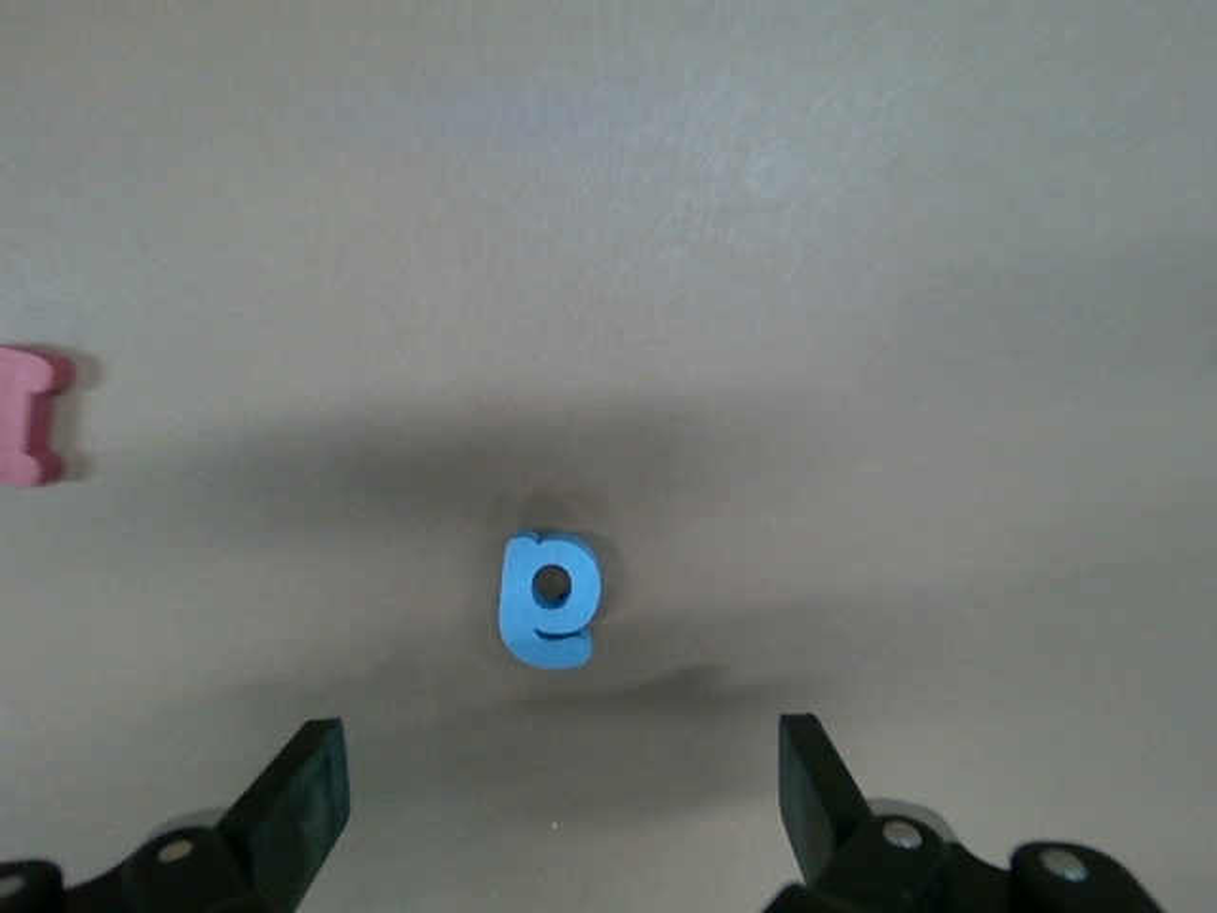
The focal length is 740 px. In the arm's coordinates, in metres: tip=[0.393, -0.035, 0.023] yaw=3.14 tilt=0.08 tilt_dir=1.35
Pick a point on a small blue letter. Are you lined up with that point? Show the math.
Small blue letter: pixel (546, 636)
Going straight down, the gripper lands at: (572, 666)
Error right in the image ~ -0.005 m
Error up in the image ~ 0.013 m
Image right, in the arm's axes = (cos(yaw), sin(yaw)) = (cos(3.14), sin(3.14)) = (-1.000, 0.002)
Image up, in the arm's axes = (-sin(yaw), cos(yaw)) = (-0.002, -1.000)
Move = error right * image right + error up * image up = -0.005 * (-1.000, 0.002) + 0.013 * (-0.002, -1.000) = (0.005, -0.013) m
Goal = tip + move = (0.393, -0.035) + (0.005, -0.013) = (0.398, -0.048) m
Distance to move = sqrt(0.005**2 + (-0.013)**2) = 0.014 m
Lined up (within 0.02 m)? 0.014 < 0.02, so yes
